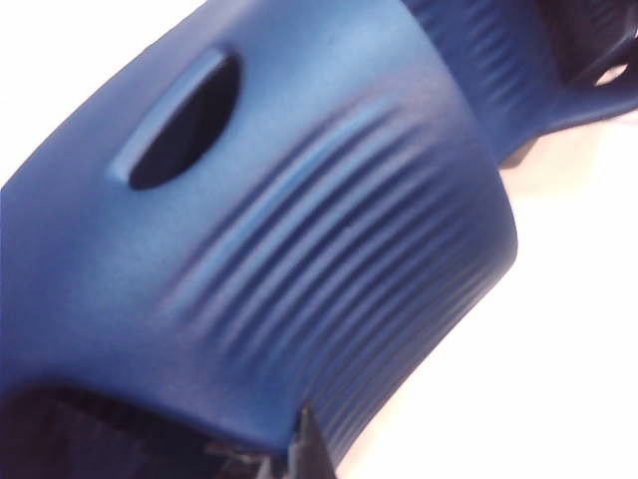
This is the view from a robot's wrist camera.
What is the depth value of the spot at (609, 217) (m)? 0.261 m
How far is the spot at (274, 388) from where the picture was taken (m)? 0.096 m
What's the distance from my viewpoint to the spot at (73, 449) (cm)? 9.7 cm
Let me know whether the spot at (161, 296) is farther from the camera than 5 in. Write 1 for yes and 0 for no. 0
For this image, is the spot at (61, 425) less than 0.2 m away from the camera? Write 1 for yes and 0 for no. 1
